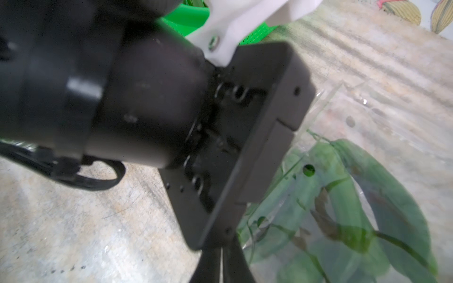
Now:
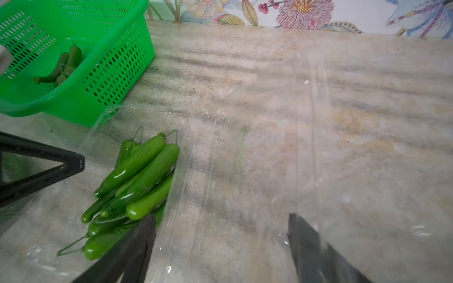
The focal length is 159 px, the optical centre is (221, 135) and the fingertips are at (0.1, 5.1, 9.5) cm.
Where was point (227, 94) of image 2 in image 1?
[387, 108]
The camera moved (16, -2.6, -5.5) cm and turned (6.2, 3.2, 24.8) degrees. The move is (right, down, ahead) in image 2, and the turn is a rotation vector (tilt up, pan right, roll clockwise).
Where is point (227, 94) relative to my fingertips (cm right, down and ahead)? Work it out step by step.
Match in image 1: (387, 108)
Lens distortion: small
With the camera's turn undone = (387, 108) rotated by (-6.2, -3.2, -24.8) degrees = (344, 66)
Parallax in x = 344 − 227 = 117 px
Pixels from centre = 344 − 221 = 123 px
Depth = (focal length × move right − pixels from centre × move ahead) / parallax = (159 × 16 − 123 × (-5.5)) / 117 = (2544 − (-676.5)) / 117 = 3220.5 / 117 = 27.5 cm
Right of the camera ≈ 1.0 cm
Down from the camera ≈ -6.6 cm
Offset = (right, down, depth) − fingertips = (1.0, -6.6, 27.5) − (0.1, 5.1, 9.5) = (0.9, -11.7, 18.0) cm
Would the fingertips close on that exact spot? no
